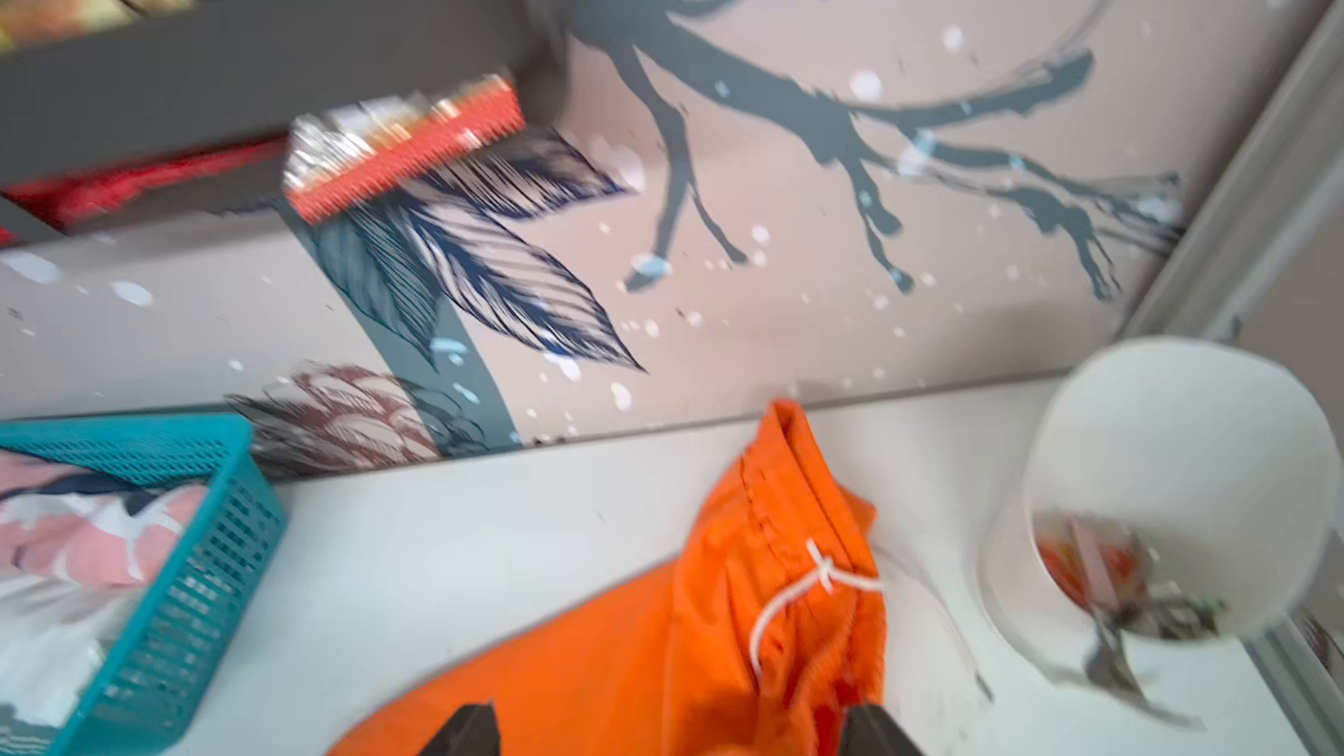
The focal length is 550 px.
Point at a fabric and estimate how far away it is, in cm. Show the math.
Location: (55, 519)
Opposite edges: (32, 573), (52, 462)
Size in pixels = √((52 - 32)² + (573 - 462)²) = 113 px
Real size ≈ 9.6 cm
Depth = focal length · real size / size in pixels = 550 · 9.6 / 113 = 46.7 cm
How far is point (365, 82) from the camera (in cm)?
17.4
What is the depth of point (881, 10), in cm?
32.3
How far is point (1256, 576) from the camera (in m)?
0.259
